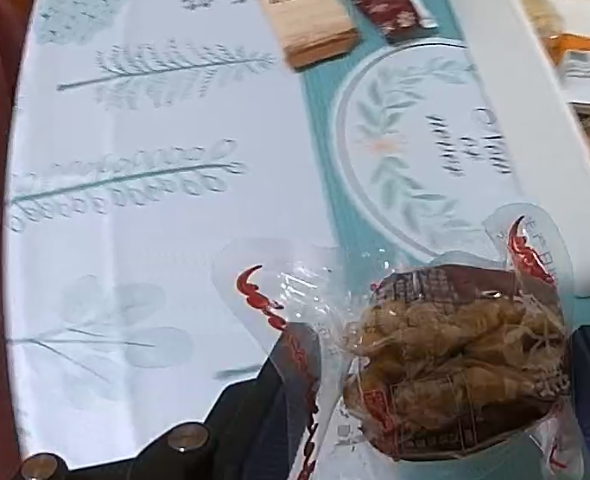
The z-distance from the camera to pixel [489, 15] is 350 millimeters.
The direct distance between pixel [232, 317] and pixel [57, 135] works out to 178 millimeters.
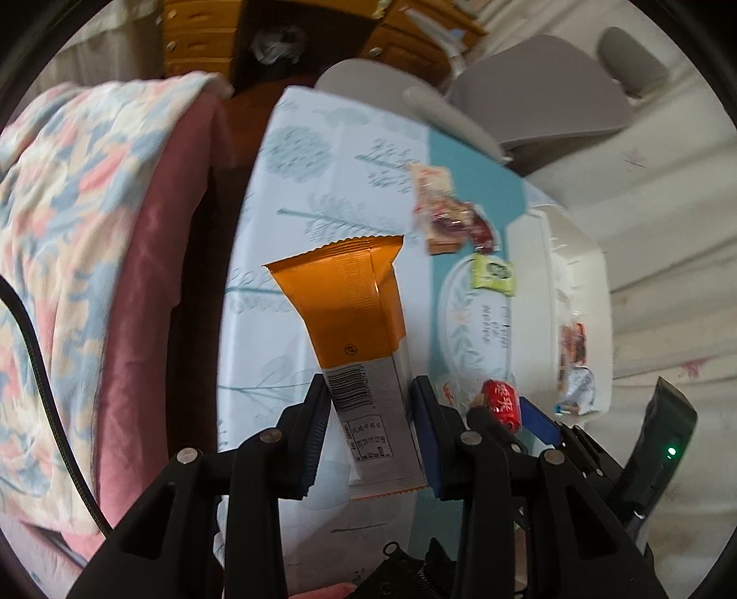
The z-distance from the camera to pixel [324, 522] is 236 millimeters.
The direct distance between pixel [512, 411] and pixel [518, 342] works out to 191 millimeters.
